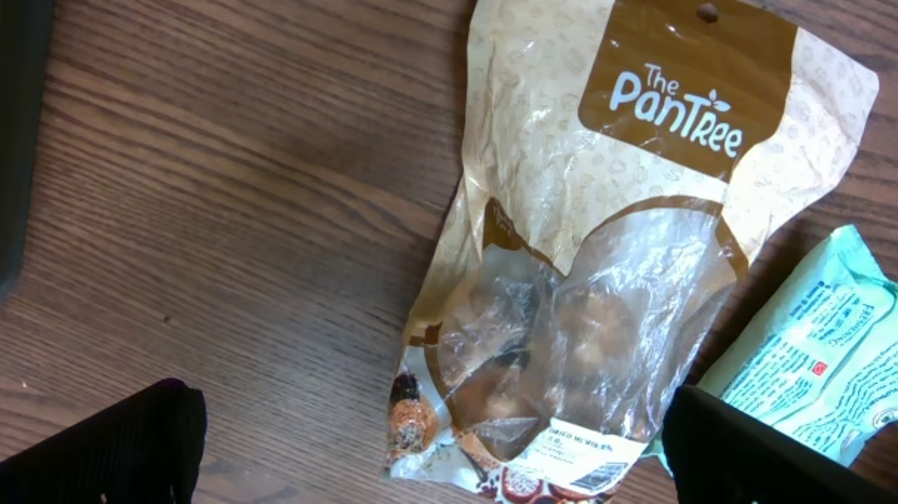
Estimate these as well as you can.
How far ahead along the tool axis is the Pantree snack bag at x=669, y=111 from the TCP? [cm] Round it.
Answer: around 9 cm
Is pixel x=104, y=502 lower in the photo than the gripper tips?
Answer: yes
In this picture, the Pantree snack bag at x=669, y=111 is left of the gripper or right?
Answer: right
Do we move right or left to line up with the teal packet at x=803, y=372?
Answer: right
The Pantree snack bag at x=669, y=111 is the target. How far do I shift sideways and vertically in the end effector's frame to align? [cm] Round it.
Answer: 8 cm to the right, 4 cm up
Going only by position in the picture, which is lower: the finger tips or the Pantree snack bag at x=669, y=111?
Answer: the finger tips
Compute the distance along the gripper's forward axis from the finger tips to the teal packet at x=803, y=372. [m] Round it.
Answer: around 0.07 m
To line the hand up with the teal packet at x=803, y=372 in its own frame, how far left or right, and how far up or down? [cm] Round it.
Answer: 15 cm to the right, 6 cm down
